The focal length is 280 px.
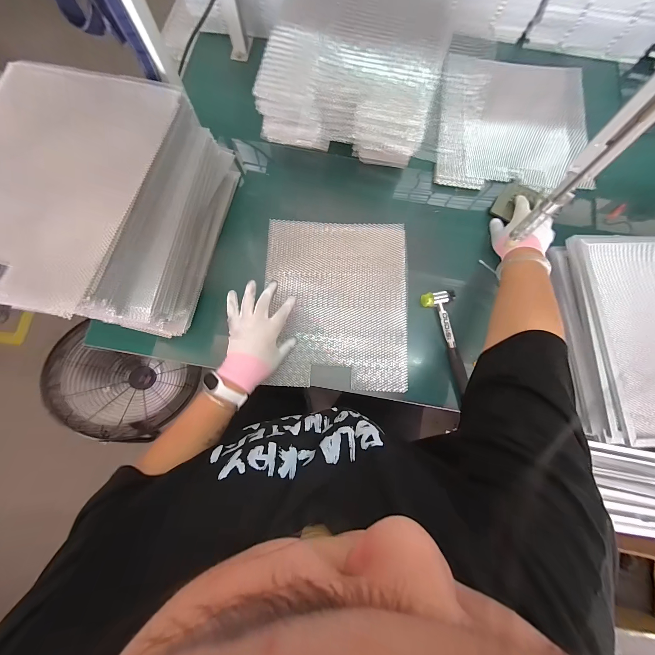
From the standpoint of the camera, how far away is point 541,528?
0.647 feet

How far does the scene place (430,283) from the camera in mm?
694

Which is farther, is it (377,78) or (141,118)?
(141,118)

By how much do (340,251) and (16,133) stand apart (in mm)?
528

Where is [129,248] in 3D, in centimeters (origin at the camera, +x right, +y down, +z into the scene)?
(-27.5, -11.0, 38.8)

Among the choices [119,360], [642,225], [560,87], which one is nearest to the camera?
[560,87]

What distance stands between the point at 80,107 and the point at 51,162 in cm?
10.0

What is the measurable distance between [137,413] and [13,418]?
0.908 m

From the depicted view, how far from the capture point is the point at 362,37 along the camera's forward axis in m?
0.465

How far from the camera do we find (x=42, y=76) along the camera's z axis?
0.407 metres

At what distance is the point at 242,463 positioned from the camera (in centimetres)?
29.7

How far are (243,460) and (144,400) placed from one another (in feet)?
2.800

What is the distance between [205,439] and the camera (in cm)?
41.2

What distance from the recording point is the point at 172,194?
0.442 m

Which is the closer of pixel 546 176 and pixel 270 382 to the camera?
pixel 270 382

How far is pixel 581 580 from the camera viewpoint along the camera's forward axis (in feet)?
0.579

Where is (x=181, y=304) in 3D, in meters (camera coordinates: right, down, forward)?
(-0.250, -0.040, 0.478)

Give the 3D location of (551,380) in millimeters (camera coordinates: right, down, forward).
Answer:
(240, 57, 300)

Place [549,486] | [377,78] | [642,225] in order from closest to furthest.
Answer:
[549,486], [377,78], [642,225]

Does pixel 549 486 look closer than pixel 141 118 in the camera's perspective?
Yes

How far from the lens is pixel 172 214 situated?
44.8 cm

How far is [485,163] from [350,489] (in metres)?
0.679

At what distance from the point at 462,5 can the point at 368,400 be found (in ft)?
3.119
